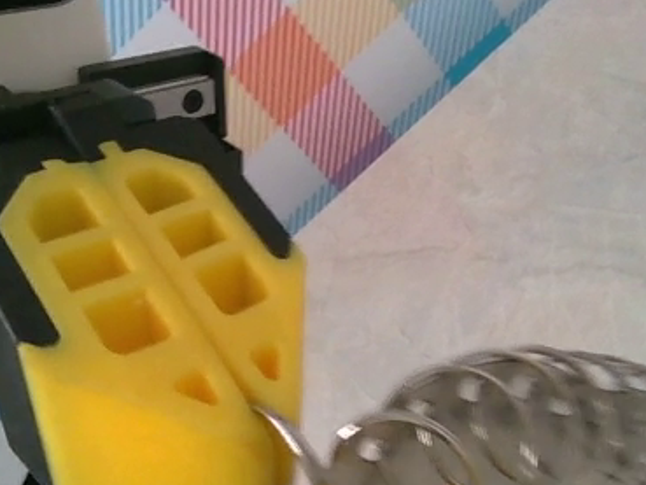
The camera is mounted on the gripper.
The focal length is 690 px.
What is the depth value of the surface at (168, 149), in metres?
0.132m
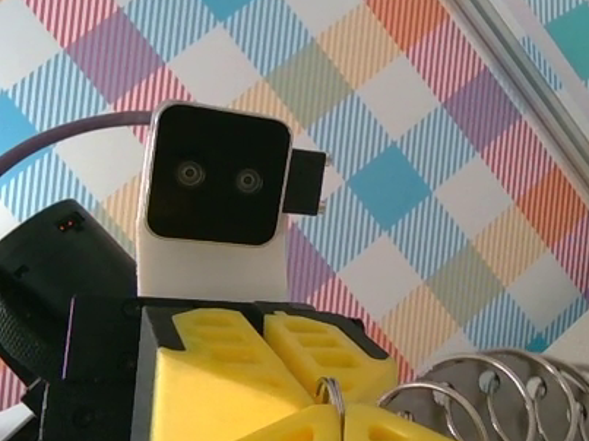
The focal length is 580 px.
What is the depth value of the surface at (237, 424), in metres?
0.107m
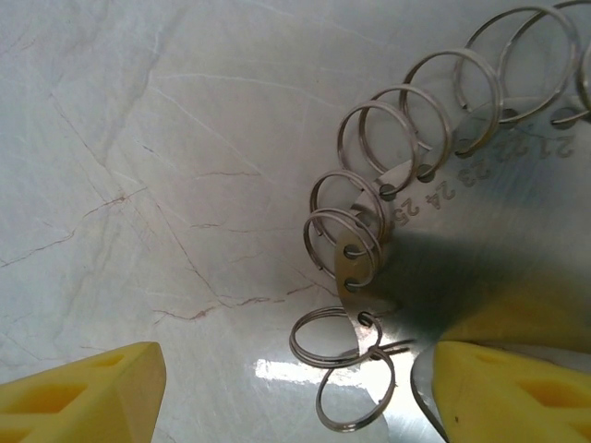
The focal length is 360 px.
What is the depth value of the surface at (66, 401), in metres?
0.073m
